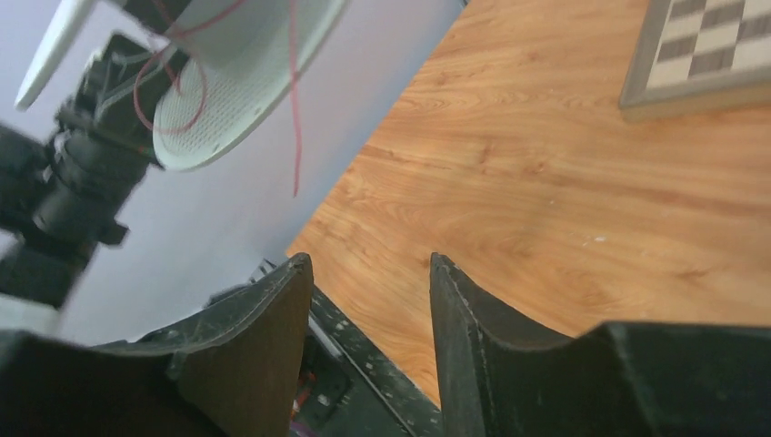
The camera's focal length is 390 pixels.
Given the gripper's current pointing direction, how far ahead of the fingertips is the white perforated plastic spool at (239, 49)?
About 0.109 metres.
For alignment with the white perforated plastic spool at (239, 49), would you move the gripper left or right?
Going by the photo, left.
